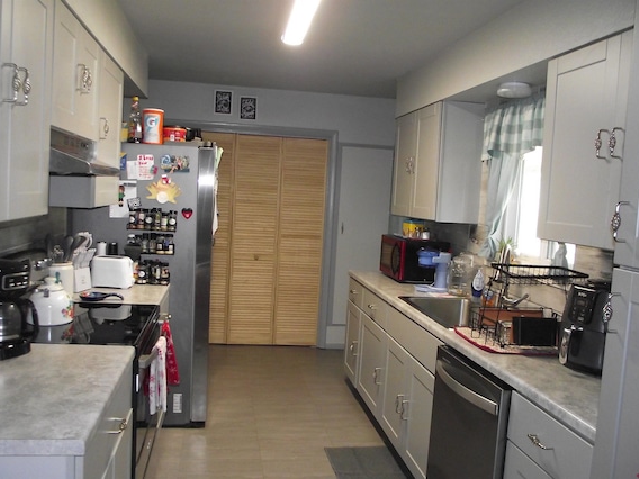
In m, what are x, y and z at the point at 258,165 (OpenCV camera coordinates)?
(-0.56, -0.67, 5.10)

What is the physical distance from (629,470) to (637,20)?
1058 millimetres

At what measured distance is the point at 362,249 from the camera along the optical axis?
5.28 meters

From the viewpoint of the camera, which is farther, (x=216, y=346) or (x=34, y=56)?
(x=216, y=346)

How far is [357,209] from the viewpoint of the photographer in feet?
17.2

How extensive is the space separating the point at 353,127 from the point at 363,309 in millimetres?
2012

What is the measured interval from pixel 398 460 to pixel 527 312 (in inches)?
48.5

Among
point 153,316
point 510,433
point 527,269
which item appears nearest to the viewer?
point 510,433

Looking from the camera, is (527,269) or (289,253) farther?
(289,253)

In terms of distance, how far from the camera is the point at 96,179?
7.71 feet

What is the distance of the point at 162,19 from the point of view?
3.11 meters

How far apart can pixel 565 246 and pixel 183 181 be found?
209 centimetres

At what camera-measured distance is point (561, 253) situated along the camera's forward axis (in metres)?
2.67

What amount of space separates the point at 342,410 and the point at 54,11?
9.65 ft

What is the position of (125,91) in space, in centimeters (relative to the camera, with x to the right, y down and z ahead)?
(-137, -105, 392)

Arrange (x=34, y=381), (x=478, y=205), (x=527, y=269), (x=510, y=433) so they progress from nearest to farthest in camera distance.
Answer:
(x=34, y=381) → (x=510, y=433) → (x=527, y=269) → (x=478, y=205)

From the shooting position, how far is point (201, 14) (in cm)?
298

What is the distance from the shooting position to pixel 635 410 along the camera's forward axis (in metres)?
1.28

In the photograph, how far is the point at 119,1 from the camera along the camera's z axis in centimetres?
284

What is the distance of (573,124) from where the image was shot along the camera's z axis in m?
2.14

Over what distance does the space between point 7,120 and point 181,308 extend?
79.0 inches

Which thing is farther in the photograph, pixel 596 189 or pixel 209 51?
pixel 209 51

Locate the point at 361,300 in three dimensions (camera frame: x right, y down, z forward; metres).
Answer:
(0.29, 0.43, 3.91)
